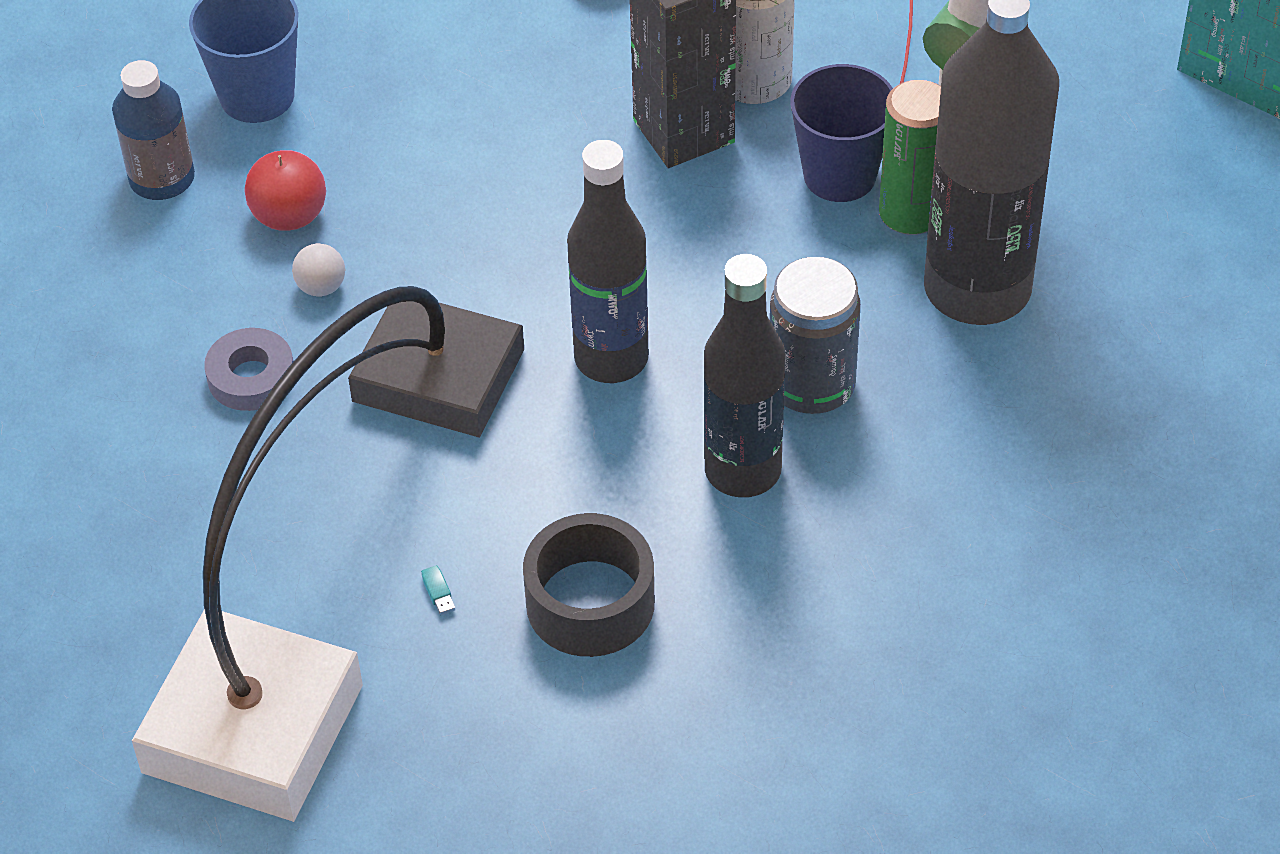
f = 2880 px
Q1. More than 0.09 meters wide: is that true of the can located at (909, 156)?
A1. No

Q2. What depth would a depth sensor at the camera report for the roll of tape located at (240, 353)?
A2. 2.30 meters

Q3. Okay, and how long is the cup located at (840, 129)?
A3. 0.11 meters

Q4. What's the grasp width for the bottle located at (607, 273)?
A4. 0.06 meters

Q5. Is the cup located at (840, 129) small enough across to fit a 0.1 meters opening?
A5. Yes

Q6. Could you estimate how far the bottle located at (607, 273) is from the camera?
A6. 2.18 meters

